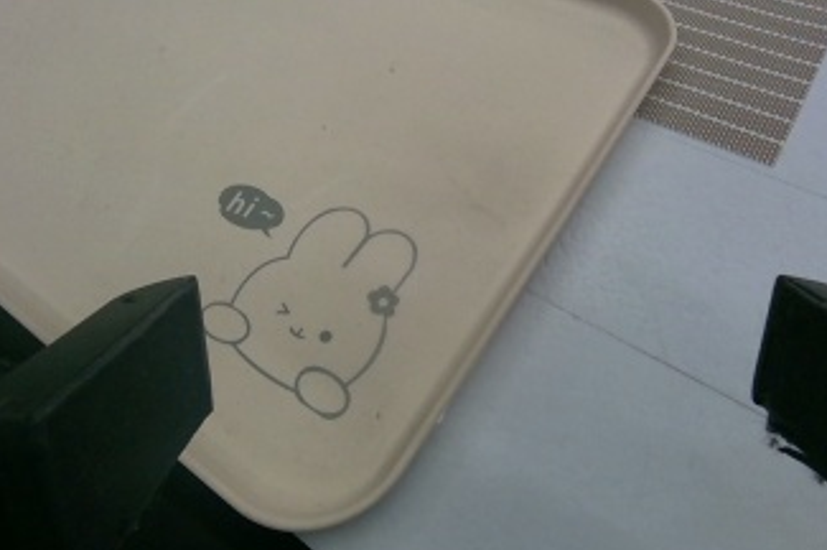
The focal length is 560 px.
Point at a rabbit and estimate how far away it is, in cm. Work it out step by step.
Location: (304, 322)
Edges: (264, 376), (370, 229)
Size in pixels = sqrt((370 - 264)^2 + (376 - 229)^2) = 181 px
Actual size: about 6.7 cm
Depth = focal length * actual size / size in pixels = 560 * 6.7 / 181 = 20.7 cm
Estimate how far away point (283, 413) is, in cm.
18.5
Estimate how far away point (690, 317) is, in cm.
19.1
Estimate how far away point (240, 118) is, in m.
0.253
